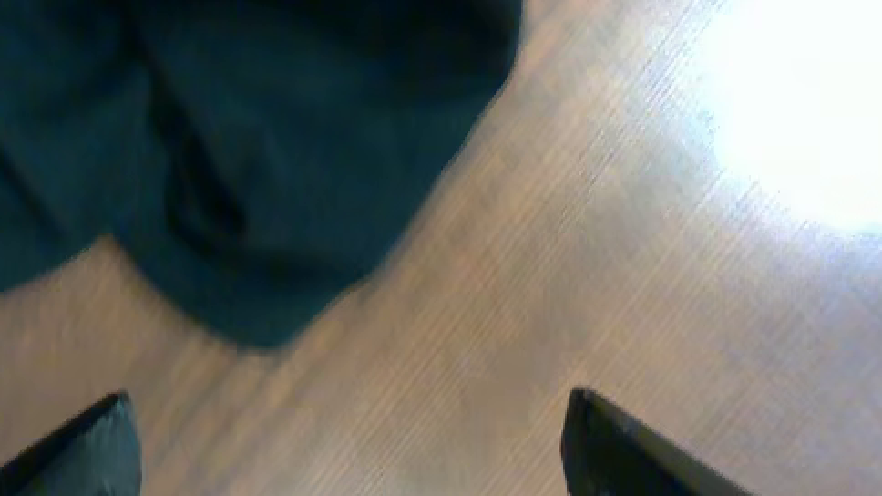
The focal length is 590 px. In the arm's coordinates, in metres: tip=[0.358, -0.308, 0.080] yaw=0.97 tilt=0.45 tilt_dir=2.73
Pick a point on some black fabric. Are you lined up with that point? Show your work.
Black fabric: at (234, 41)
Spot straight below the gripper: (377, 319)
Offset right in the picture: about -0.044 m
Offset up in the picture: about 0.084 m
Picture right, in the arm's axes = (cos(yaw), sin(yaw)) = (cos(0.97), sin(0.97)) = (0.565, 0.825)
Picture up, in the arm's axes = (-sin(yaw), cos(yaw)) = (-0.825, 0.565)
Move = offset right * picture right + offset up * picture up = -0.044 * (0.565, 0.825) + 0.084 * (-0.825, 0.565) = (-0.094, 0.011) m
New position = tip + move = (0.358, -0.308) + (-0.094, 0.011) = (0.264, -0.297) m
Length of the move = sqrt((-0.094)^2 + 0.011^2) = 0.095 m
Lined up (within 0.02 m)? 0.095 >= 0.02, so no
